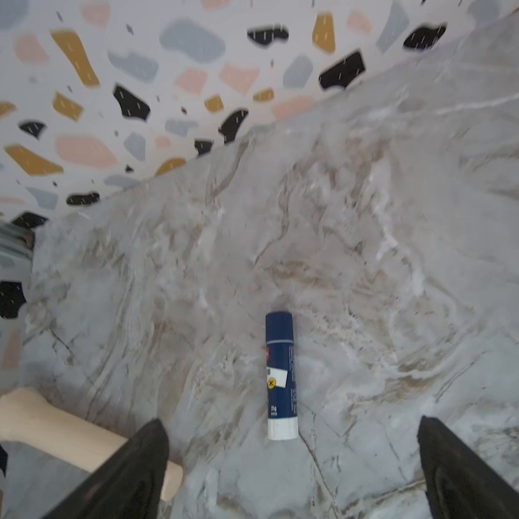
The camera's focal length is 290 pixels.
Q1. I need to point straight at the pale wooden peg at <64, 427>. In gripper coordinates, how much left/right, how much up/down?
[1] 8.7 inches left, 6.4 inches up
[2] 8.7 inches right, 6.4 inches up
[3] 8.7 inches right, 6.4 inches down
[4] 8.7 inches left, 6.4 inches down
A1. [4]

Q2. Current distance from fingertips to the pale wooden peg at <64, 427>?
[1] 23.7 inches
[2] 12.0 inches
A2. [2]

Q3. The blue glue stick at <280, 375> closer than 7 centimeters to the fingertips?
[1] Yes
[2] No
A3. [2]

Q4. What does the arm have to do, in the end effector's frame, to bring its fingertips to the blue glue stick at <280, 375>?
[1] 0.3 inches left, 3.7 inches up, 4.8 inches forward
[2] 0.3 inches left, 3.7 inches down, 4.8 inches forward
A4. [2]

